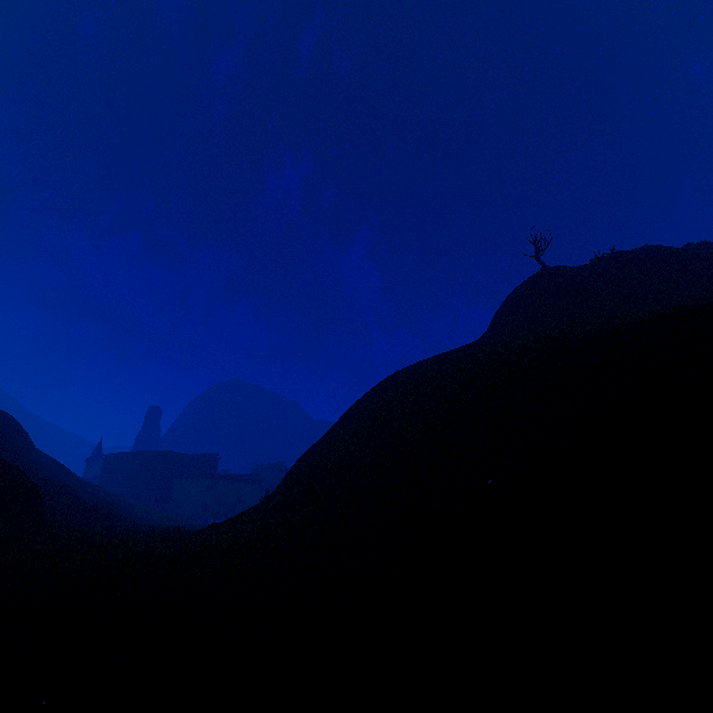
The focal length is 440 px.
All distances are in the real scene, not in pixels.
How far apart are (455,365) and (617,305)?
11588 mm

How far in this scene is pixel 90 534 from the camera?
72.8 feet

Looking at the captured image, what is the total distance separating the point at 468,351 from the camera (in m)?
24.2

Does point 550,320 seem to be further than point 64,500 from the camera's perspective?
No

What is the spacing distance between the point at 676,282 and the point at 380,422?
21.4m

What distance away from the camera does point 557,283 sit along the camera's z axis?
31233 mm

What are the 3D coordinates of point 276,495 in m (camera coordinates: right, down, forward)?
(-4.01, 7.11, 22.13)

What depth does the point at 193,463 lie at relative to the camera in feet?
263

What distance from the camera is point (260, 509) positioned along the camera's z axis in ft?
69.5

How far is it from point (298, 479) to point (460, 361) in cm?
1025

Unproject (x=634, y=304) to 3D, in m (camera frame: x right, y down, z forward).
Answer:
(16.94, -3.20, 25.55)

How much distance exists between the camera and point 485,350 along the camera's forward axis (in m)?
22.4

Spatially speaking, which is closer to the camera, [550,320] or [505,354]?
[505,354]

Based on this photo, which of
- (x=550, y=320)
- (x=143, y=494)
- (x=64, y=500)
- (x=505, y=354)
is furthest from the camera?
(x=143, y=494)

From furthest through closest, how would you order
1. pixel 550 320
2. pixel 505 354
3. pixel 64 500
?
pixel 64 500, pixel 550 320, pixel 505 354

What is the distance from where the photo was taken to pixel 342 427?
79.7 ft

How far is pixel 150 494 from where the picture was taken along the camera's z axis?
73309 mm

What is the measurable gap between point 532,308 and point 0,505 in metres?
31.5

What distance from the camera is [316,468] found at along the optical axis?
21.4 m

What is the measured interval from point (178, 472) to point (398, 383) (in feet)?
211

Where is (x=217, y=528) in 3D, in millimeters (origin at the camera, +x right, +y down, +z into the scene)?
(-6405, 7968, 20213)

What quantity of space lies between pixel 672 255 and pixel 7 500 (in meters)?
41.1
